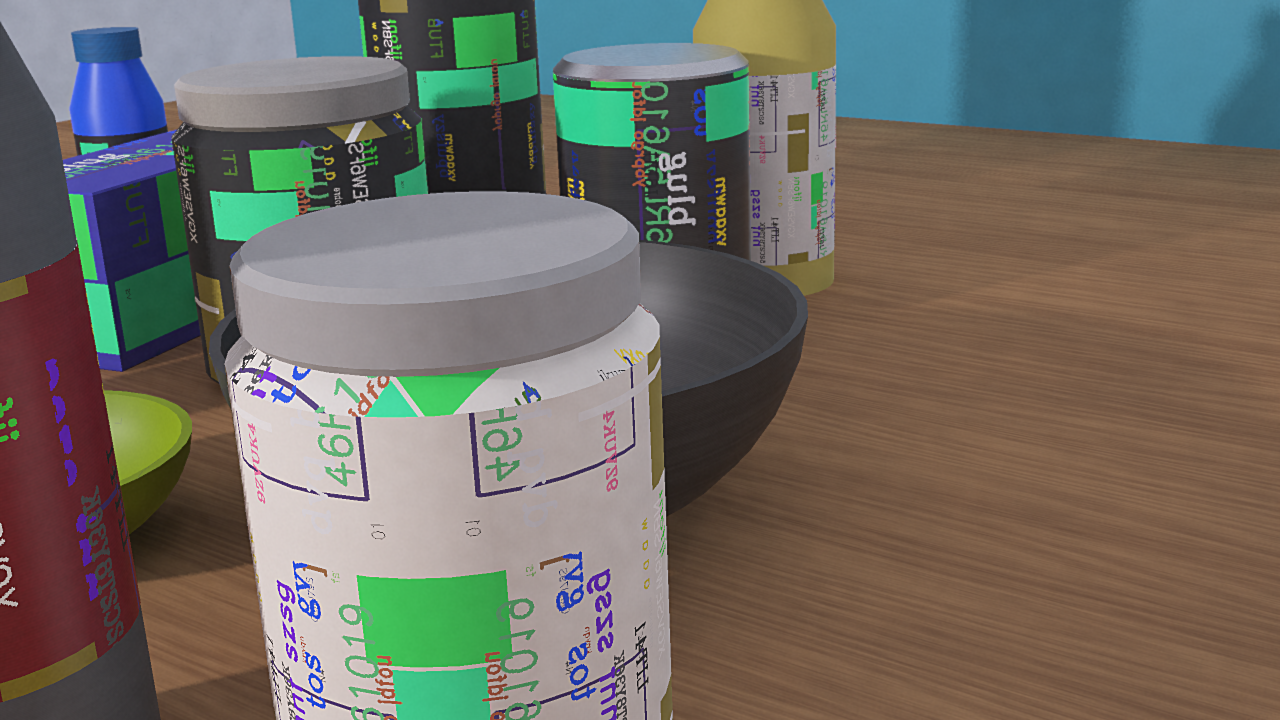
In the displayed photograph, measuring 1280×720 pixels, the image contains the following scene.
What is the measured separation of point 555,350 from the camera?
233mm

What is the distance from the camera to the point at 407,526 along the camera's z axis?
0.231m

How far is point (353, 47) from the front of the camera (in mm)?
1285

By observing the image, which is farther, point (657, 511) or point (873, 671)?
point (873, 671)

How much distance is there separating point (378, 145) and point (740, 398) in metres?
0.194

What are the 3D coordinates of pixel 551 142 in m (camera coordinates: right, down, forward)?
(-0.061, -0.149, 0.964)

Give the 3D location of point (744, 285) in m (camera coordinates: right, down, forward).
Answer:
(0.033, -0.023, 0.437)

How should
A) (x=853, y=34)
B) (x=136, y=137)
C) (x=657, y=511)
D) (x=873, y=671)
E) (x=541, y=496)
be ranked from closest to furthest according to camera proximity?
(x=541, y=496)
(x=657, y=511)
(x=873, y=671)
(x=136, y=137)
(x=853, y=34)

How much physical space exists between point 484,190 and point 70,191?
0.545 ft

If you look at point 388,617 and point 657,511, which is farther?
point 657,511

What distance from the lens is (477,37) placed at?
58.2 centimetres

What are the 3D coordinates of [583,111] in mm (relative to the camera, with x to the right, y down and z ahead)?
(-20, -90, 509)

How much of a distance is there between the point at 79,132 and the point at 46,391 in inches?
18.00

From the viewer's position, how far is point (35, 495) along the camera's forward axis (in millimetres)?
247

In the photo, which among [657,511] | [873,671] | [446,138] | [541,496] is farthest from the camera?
[446,138]

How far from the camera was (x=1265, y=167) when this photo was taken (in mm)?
808

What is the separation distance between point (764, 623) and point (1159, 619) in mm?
96

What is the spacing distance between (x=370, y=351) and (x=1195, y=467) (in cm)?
29.1

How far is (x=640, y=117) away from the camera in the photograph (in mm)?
500

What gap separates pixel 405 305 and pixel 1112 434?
297 mm

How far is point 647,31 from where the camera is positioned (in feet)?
3.588

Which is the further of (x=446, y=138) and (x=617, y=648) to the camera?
(x=446, y=138)

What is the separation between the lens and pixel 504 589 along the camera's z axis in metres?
0.237
